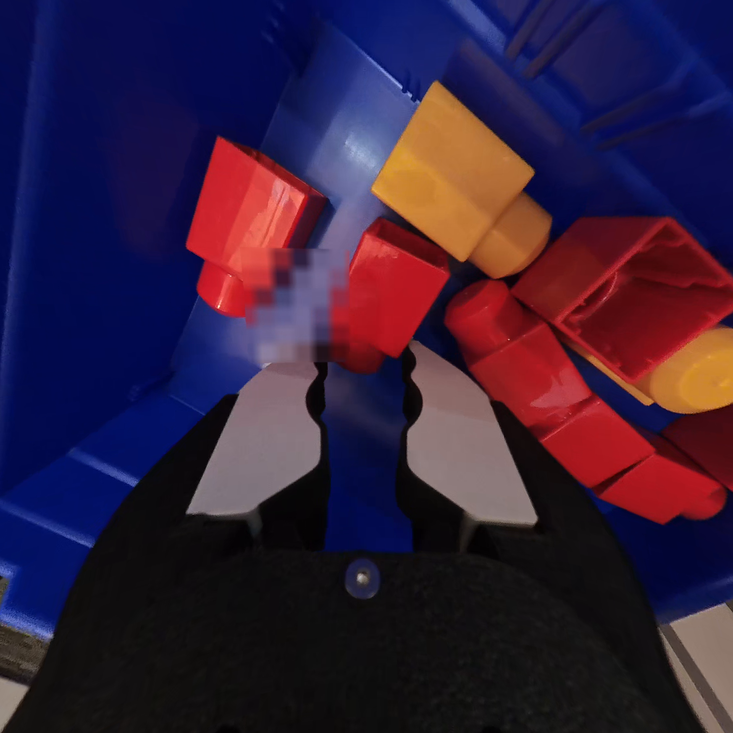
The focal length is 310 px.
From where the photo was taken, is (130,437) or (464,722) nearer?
(464,722)

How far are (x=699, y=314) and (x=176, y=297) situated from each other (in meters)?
0.179

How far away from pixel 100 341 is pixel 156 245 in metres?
0.040

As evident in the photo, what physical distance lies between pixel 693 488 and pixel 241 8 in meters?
0.233

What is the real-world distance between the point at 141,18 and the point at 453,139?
0.074m

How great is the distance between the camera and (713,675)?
1.096m

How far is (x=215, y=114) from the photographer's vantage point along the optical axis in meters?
0.091

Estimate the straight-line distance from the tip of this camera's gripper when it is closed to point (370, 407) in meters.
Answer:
0.041

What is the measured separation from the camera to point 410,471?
2.80 inches

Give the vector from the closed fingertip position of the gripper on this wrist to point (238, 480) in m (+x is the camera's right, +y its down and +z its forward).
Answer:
(-0.028, 0.035, -0.076)

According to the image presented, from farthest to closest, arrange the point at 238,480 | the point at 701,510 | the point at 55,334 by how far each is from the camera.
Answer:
the point at 701,510 > the point at 55,334 > the point at 238,480

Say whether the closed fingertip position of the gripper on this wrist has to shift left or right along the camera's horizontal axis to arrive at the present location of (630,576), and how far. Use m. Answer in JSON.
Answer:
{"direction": "right", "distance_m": 0.047}

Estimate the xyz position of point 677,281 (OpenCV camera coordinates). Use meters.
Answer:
(0.085, -0.023, 0.084)

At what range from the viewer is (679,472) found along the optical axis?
0.430 ft

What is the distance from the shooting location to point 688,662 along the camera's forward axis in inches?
44.78

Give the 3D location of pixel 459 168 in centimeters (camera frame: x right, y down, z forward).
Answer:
(2.7, -5.8, 9.0)

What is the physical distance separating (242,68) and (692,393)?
0.158 metres

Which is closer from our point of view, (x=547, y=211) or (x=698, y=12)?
(x=698, y=12)

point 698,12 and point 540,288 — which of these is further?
point 540,288

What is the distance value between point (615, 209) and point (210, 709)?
13.3 centimetres

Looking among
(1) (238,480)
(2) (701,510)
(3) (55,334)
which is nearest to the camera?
(1) (238,480)

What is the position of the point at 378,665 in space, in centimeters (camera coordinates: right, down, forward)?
(0.2, 4.0, 4.1)

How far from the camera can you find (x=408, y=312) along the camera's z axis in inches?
4.10

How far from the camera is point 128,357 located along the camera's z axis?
131mm

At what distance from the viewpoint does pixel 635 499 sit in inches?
5.51

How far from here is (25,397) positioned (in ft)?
0.317

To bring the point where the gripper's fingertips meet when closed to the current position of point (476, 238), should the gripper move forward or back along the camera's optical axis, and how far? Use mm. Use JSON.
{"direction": "back", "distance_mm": 46}
